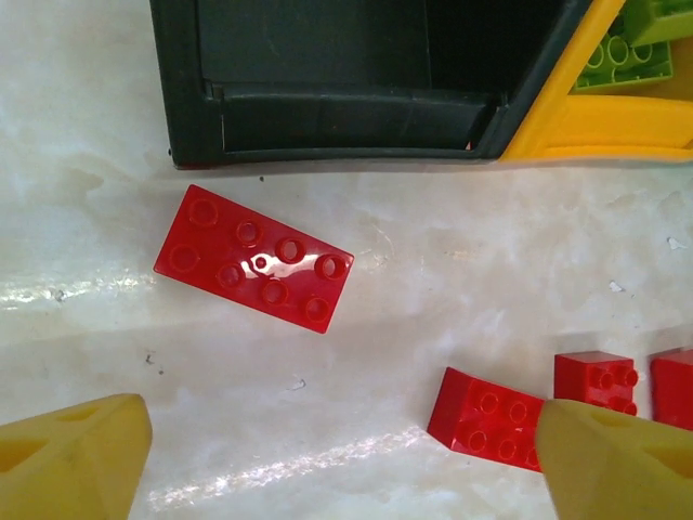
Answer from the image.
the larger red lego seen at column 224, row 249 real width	3 cm
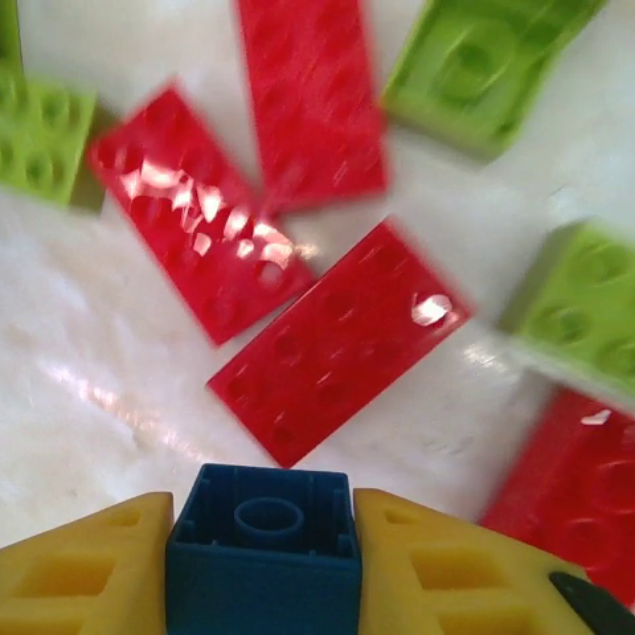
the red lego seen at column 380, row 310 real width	3 cm
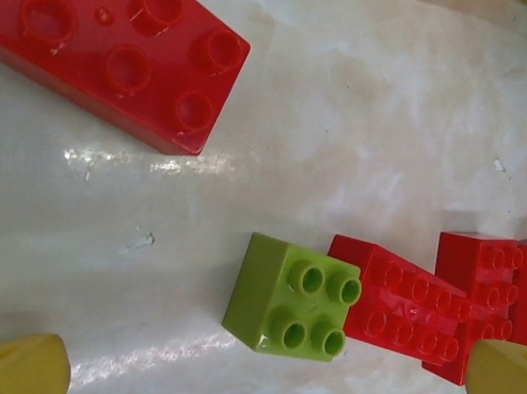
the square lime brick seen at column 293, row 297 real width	3 cm
